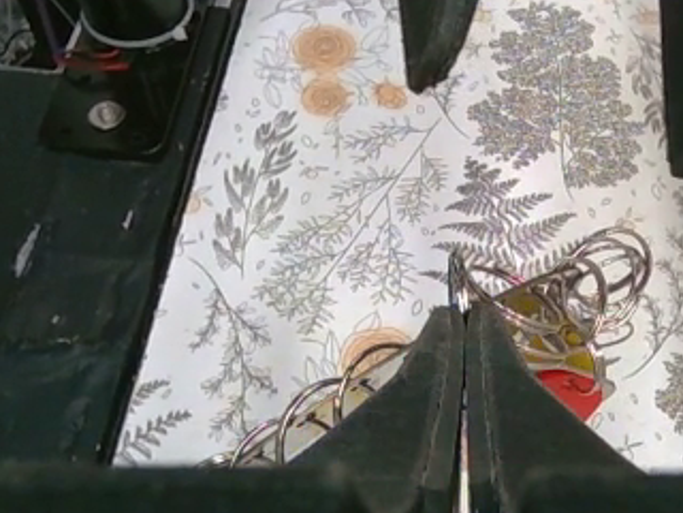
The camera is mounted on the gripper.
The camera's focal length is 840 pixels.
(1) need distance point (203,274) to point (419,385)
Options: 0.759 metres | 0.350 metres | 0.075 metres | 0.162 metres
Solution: 0.350 metres
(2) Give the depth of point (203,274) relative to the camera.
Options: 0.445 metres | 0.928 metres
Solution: 0.445 metres
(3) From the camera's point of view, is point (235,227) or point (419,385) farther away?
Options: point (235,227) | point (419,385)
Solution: point (235,227)
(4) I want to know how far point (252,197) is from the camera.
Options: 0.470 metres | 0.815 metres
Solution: 0.470 metres
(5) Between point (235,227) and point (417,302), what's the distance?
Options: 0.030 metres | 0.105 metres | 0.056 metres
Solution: 0.105 metres
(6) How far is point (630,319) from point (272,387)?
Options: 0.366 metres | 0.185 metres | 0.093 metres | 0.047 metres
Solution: 0.185 metres
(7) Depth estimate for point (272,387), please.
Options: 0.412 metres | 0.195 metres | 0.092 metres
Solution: 0.412 metres
